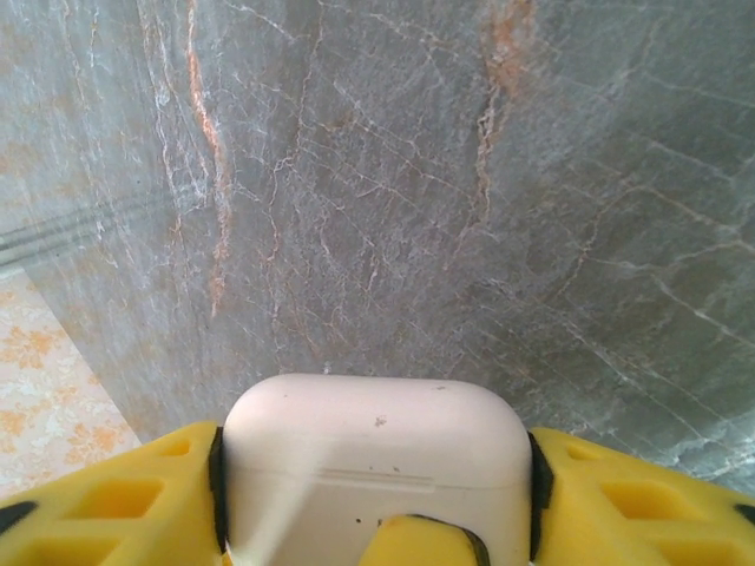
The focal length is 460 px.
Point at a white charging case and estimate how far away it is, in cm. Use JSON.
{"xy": [349, 453], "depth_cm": 7.4}
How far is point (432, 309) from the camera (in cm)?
12.7
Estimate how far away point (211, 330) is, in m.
0.234
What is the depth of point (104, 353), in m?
0.422
